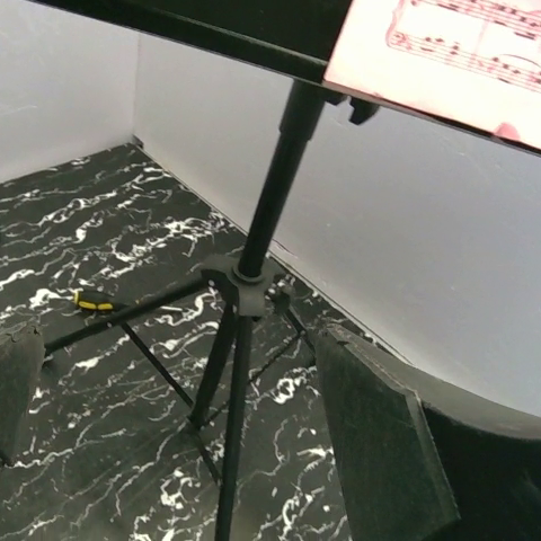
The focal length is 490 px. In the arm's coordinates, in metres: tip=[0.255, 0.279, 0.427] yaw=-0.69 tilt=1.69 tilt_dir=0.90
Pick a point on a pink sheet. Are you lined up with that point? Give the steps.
Pink sheet: pixel (534, 58)
Where the gripper would land if lowered vertically: below the picture
Error right in the picture ≈ 0.130 m
Error up in the picture ≈ 0.097 m
Picture right, in the arm's axes = (cos(yaw), sin(yaw)) = (cos(-0.69), sin(-0.69)) = (0.771, -0.637)
Picture up, in the arm's axes = (-sin(yaw), cos(yaw)) = (0.637, 0.771)
Move = error right × picture right + error up × picture up = 0.130 × (0.771, -0.637) + 0.097 × (0.637, 0.771) = (0.162, -0.008) m
New position = tip + move = (0.255, 0.279) + (0.162, -0.008) = (0.417, 0.271) m
Length of the move = √(0.162² + (-0.008)²) = 0.162 m
Lined up (within 0.02 m)? 0.162 ≥ 0.02, so no
